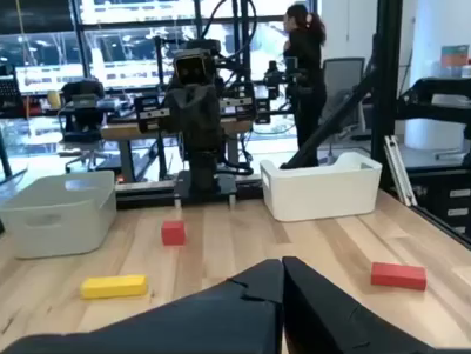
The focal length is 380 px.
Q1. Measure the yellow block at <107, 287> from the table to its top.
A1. approx. 16 mm

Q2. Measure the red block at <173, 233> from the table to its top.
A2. approx. 26 mm

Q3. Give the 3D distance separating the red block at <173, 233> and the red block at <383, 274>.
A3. approx. 304 mm

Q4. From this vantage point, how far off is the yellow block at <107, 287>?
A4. approx. 451 mm

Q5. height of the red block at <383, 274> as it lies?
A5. approx. 15 mm

